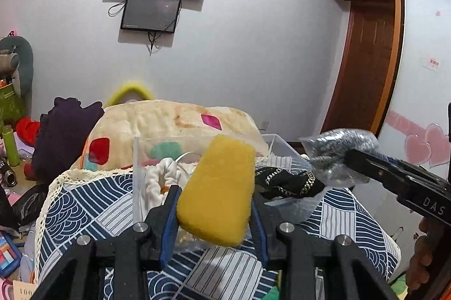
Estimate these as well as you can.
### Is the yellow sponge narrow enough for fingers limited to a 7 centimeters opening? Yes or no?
yes

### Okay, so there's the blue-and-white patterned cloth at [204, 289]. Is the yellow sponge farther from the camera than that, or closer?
closer

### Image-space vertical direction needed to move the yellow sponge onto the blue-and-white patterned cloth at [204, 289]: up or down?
down

